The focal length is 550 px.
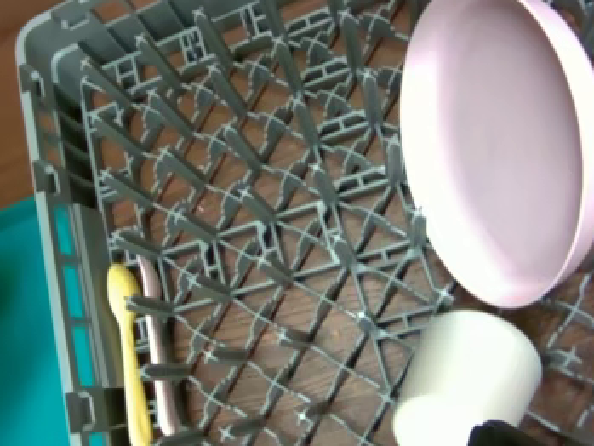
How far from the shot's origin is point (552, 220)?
31.7 centimetres

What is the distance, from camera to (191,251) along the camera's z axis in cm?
47.8

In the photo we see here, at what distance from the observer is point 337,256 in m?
0.433

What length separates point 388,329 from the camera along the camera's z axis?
1.427ft

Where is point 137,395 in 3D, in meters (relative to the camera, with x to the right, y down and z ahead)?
(-0.128, 0.139, 0.425)

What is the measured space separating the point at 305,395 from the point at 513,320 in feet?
0.525

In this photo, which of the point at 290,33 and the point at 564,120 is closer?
the point at 564,120

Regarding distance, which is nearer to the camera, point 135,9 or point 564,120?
point 564,120

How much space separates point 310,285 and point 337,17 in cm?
23.1

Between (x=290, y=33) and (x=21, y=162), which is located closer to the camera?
(x=290, y=33)

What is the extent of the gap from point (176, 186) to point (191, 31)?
151 millimetres

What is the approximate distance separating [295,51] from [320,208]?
151mm

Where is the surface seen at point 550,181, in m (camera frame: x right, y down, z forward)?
(0.132, -0.022, 0.318)

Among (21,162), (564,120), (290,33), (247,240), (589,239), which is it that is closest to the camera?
(589,239)

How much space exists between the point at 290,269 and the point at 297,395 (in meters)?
0.099

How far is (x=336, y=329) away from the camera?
0.444 meters

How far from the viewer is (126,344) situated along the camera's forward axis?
44.0 centimetres

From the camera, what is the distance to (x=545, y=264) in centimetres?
31.8

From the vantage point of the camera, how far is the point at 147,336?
0.454 metres

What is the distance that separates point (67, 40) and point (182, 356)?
0.307m

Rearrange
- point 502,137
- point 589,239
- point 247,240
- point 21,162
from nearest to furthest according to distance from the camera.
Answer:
point 589,239, point 502,137, point 247,240, point 21,162

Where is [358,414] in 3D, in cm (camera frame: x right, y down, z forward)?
(4.5, 14.5, 42.4)

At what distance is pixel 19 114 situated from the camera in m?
0.570
